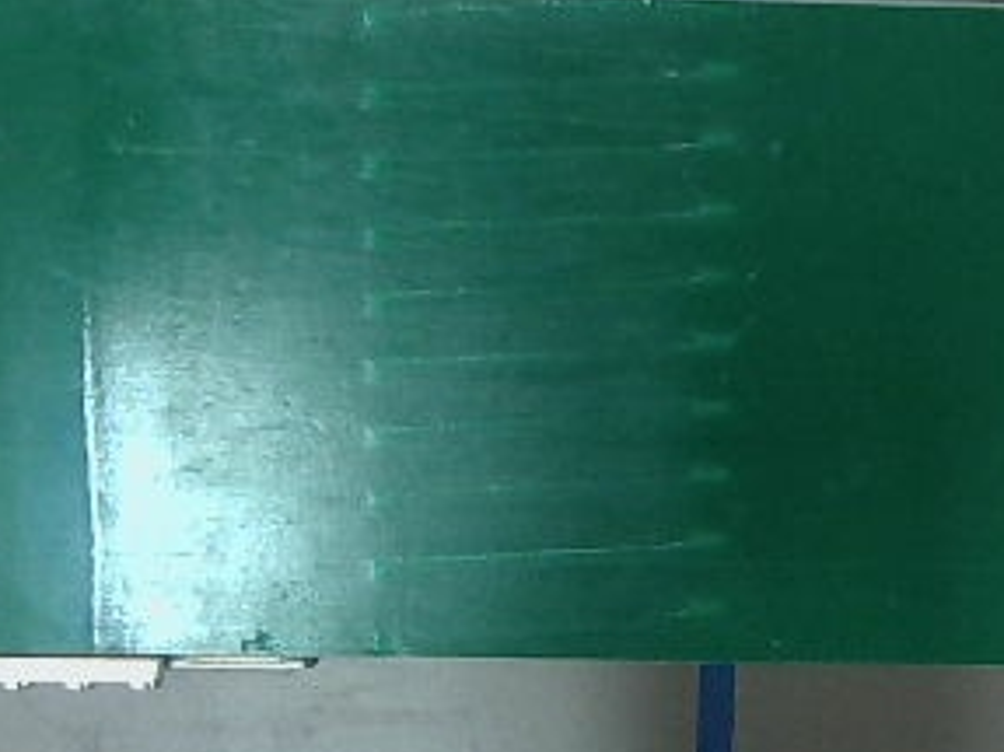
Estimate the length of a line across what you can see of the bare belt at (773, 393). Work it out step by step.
True span ≈ 14.8 cm
Opposite edges: (771, 659), (778, 1)
Apparent span = sqrt((778 - 771)^2 + (659 - 1)^2) = 658 px
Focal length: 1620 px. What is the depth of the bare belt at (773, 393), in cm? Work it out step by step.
Distance from the camera = focal length * true span / apparent span = 1620 * 14.8 / 658 = 36.4 cm
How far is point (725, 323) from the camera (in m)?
0.367
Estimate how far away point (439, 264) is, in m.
0.362
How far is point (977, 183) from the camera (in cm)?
36.6
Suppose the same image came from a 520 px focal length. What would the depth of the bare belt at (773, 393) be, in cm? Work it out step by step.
Distance from the camera = focal length * true span / apparent span = 520 * 14.8 / 658 = 11.7 cm
